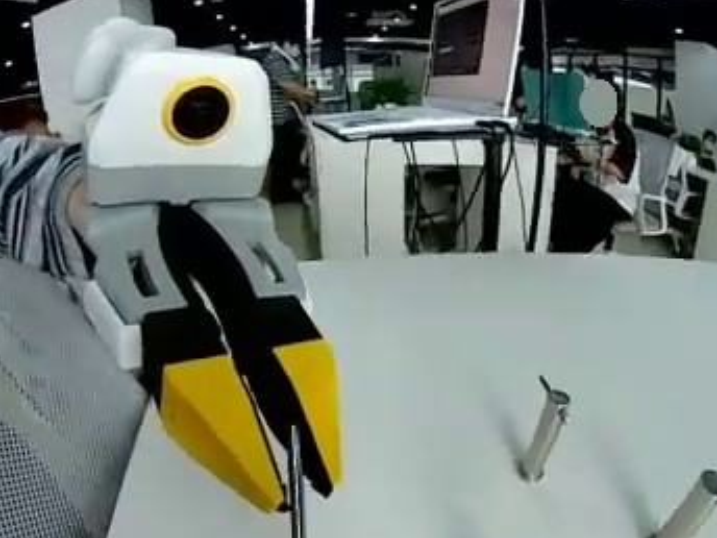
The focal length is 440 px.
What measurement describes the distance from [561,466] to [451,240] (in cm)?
249.1

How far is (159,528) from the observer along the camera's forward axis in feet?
0.647

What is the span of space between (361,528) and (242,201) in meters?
0.179

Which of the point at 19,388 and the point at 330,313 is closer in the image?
the point at 19,388

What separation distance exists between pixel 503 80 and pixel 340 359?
484 millimetres

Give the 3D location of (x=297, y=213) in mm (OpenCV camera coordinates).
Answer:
(-485, -457, 3574)

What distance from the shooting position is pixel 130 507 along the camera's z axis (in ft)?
0.683

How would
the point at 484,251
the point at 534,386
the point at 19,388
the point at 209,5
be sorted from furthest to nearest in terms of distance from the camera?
the point at 209,5
the point at 484,251
the point at 534,386
the point at 19,388

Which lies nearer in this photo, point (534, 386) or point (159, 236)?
point (159, 236)

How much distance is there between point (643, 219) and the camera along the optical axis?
82.66 inches

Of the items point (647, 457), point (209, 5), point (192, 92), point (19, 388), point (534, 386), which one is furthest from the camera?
point (209, 5)

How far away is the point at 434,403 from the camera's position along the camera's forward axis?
1.011 ft

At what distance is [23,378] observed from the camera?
0.210 m

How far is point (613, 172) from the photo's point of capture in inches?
81.56

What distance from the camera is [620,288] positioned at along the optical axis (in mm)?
512

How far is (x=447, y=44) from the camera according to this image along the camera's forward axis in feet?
2.538

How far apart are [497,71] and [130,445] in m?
0.665

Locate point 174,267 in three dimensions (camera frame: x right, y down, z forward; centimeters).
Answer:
(-6.5, -0.2, 14.8)

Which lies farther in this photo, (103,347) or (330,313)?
(330,313)

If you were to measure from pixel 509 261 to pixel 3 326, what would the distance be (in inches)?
21.82

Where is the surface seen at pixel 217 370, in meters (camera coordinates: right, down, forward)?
(-0.039, 0.028, 0.117)

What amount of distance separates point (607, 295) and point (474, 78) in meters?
0.398

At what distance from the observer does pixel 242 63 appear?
153mm
